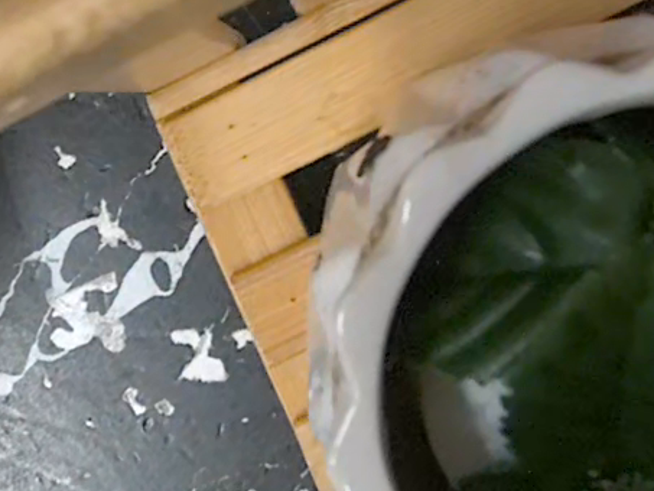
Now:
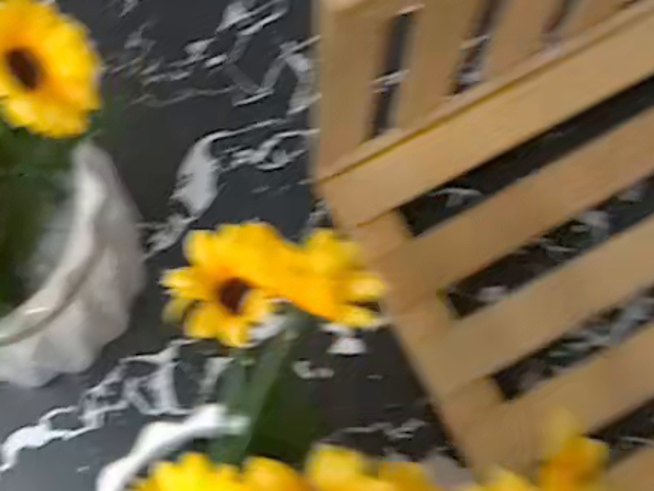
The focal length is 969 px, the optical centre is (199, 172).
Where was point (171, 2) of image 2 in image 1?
out of view
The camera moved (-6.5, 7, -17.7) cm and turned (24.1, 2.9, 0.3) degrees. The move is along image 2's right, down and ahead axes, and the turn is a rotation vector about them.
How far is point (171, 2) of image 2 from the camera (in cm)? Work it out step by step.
In image 1: out of view, so can't triangulate
Estimated depth ≈ 41.8 cm
